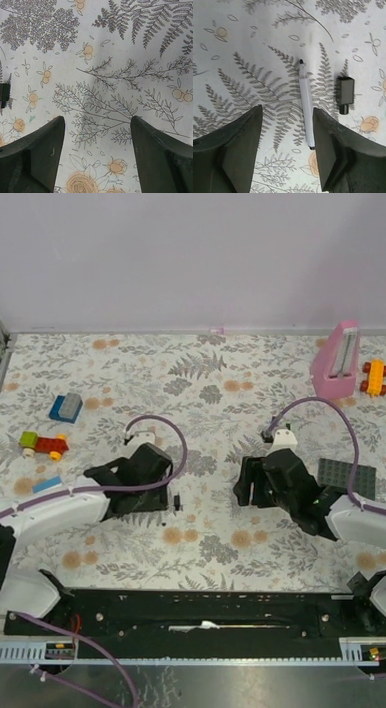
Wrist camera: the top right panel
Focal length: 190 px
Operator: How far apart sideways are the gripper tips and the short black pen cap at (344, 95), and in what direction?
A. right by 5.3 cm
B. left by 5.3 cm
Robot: A.
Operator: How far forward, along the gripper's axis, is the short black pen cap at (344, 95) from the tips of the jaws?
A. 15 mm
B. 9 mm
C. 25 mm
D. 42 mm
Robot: C.
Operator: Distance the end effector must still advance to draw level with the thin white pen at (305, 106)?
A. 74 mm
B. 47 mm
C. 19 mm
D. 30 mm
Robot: C.
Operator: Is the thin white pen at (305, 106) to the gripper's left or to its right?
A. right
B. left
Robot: A.
